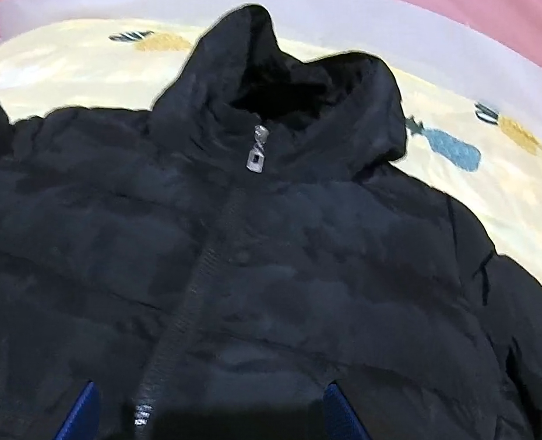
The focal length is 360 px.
The depth of the spot at pixel (313, 338) is 0.170 m.
Along the optical axis, the spot at pixel (259, 54) is offset behind the spot at pixel (120, 387) by 0.268 m.
The camera sees the spot at pixel (480, 416) at a depth of 0.148 m.
In camera coordinates, the spot at pixel (314, 138) has a depth of 0.304 m.
Seen from the camera, the spot at pixel (164, 182) lies at a depth of 0.246 m.
In camera coordinates, the spot at pixel (298, 127) has a depth of 0.313 m.
